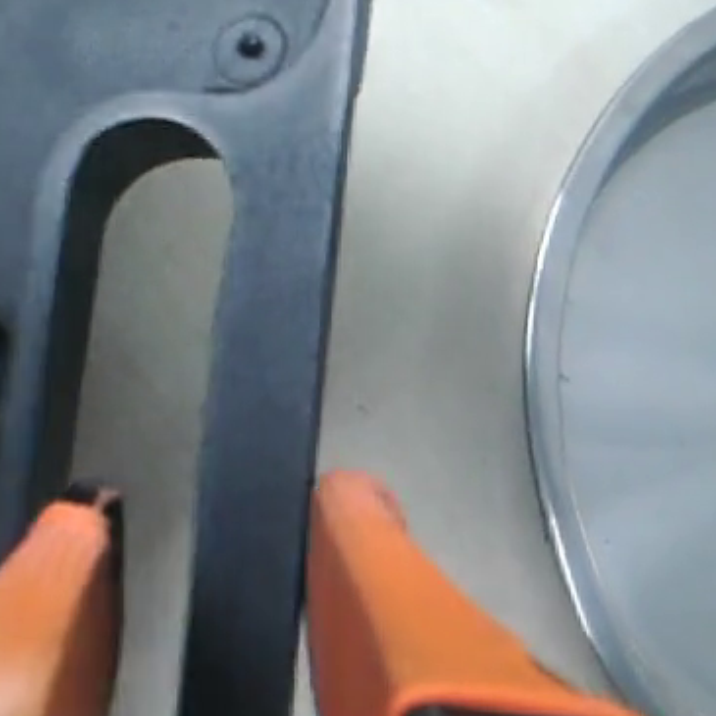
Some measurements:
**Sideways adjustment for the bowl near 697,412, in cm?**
Around 13.2 cm to the right.

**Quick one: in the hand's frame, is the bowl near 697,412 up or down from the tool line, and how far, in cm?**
It's 5.2 cm down in the gripper's frame.

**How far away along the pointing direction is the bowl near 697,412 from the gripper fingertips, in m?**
Close to 0.135 m.

